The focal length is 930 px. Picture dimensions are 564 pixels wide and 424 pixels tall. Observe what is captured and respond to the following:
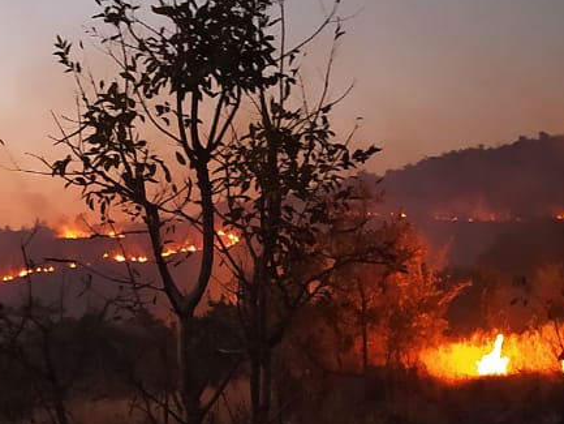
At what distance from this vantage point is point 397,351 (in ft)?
79.1

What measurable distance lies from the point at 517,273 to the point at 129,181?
33.1 meters

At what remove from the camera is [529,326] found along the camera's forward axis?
2340 cm

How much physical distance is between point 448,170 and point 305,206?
70.2 metres

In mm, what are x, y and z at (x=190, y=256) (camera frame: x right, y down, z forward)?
(-805, 385, 8088)

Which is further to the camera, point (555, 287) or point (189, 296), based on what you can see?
point (555, 287)

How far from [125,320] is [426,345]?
18.1 meters

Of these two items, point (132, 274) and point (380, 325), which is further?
point (380, 325)

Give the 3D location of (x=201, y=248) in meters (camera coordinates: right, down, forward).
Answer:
(-0.70, 0.31, 7.90)

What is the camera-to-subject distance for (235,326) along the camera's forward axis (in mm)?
8827

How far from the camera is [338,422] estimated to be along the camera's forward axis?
1760 centimetres

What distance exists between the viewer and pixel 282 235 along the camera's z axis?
8.00m

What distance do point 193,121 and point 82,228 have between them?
1.37 metres

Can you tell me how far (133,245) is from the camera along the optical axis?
8.09m

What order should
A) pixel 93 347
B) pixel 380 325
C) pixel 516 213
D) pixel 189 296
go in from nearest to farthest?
pixel 189 296 → pixel 93 347 → pixel 380 325 → pixel 516 213

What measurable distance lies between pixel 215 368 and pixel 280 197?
1731 mm

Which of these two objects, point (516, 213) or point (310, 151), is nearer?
point (310, 151)

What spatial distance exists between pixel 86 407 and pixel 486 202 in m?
50.5

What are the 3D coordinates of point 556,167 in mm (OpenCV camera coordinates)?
(19675, -3309, 71650)

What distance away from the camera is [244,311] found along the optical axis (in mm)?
7917

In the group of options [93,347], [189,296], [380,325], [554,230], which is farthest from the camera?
[554,230]

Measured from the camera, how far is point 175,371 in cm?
813

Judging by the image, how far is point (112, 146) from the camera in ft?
24.9
